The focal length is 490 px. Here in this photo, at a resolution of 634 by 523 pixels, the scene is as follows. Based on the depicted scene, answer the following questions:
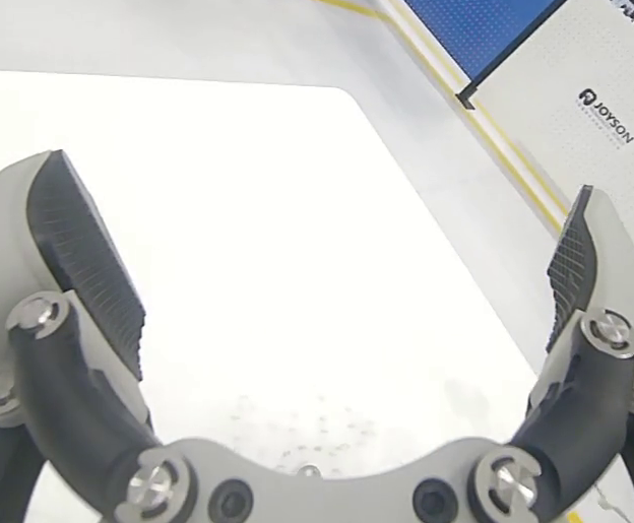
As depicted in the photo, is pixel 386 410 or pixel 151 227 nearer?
pixel 151 227

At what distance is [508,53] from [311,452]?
295.5 centimetres

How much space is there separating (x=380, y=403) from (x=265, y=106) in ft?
1.215

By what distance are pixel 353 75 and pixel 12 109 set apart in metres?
2.146

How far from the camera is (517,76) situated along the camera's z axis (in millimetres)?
2751

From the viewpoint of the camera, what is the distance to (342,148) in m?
0.657

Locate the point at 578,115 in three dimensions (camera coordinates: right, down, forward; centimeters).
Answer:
(150.0, -81.8, 259.4)

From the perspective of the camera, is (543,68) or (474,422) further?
(543,68)

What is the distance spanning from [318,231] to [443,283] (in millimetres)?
202

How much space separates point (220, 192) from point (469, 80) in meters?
2.905

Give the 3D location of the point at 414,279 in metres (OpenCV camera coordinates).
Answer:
(0.120, 0.022, 0.611)

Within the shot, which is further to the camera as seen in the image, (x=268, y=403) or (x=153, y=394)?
(x=268, y=403)

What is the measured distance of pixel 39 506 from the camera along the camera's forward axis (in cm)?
29.8

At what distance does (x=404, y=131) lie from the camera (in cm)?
234.8

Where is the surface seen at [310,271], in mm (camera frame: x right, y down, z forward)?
(-6, 9, 510)

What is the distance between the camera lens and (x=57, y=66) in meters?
1.313

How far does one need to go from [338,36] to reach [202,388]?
8.166 feet

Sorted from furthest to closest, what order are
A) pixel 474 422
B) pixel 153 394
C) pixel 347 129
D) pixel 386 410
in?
pixel 347 129 → pixel 474 422 → pixel 386 410 → pixel 153 394

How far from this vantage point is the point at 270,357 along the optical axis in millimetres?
431

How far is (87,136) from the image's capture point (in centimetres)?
42.4

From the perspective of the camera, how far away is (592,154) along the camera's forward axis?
261.1 cm

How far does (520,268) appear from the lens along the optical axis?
2.331 meters

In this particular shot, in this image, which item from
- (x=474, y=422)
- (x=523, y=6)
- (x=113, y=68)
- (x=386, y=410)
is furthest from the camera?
(x=523, y=6)
